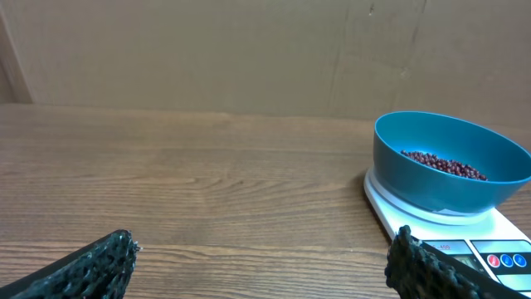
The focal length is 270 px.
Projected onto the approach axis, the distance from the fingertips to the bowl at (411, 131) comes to 299 millimeters.
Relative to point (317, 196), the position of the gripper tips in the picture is lower.
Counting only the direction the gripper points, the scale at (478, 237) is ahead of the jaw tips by 154 millimeters.
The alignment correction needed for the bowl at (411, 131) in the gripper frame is 215 millimeters to the right and 78 millimeters down.
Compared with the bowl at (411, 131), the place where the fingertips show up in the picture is lower.
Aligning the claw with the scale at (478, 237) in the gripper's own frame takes 236 millimeters to the right and 146 millimeters down.
